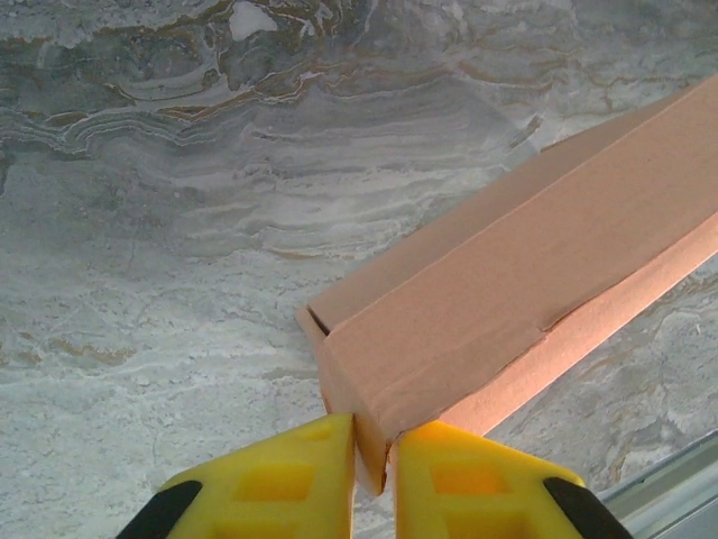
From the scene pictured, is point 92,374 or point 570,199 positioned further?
point 92,374

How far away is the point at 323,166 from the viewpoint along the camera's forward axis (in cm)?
21.3

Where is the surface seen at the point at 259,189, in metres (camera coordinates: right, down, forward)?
(-0.049, -0.038, 0.208)

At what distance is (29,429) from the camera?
19.0 cm

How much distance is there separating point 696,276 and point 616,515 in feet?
0.460

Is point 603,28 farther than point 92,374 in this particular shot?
Yes

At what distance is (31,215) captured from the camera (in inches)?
7.52

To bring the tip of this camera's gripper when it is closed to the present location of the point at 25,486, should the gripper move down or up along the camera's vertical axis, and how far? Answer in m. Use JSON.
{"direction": "down", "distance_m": 0.059}

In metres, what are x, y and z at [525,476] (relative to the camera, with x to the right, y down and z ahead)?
(0.023, 0.030, 0.063)

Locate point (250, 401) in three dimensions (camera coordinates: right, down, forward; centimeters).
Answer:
(-5.3, 6.1, 20.6)

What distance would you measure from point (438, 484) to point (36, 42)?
0.239 m

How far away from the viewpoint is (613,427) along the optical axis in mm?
238

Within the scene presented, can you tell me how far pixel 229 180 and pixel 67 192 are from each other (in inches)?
2.76

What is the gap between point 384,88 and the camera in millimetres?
218

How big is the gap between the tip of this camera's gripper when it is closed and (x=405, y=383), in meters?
0.018

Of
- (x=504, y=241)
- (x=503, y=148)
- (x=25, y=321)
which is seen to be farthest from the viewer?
(x=503, y=148)

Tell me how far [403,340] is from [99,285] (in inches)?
6.51

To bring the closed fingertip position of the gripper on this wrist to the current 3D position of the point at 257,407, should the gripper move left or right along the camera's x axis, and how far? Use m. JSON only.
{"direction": "left", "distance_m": 0.052}

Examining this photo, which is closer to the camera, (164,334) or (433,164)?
(164,334)

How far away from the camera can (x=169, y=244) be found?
20.1 cm

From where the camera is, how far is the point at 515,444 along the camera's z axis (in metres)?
0.228

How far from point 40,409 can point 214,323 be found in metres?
0.082

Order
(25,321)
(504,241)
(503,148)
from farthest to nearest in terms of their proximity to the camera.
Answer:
(503,148), (25,321), (504,241)

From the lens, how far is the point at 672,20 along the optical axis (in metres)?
0.246

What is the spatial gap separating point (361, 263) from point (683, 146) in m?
0.135

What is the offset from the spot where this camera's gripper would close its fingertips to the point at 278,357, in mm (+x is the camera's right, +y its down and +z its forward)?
(-42, 6, 115)

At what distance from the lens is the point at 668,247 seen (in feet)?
0.329
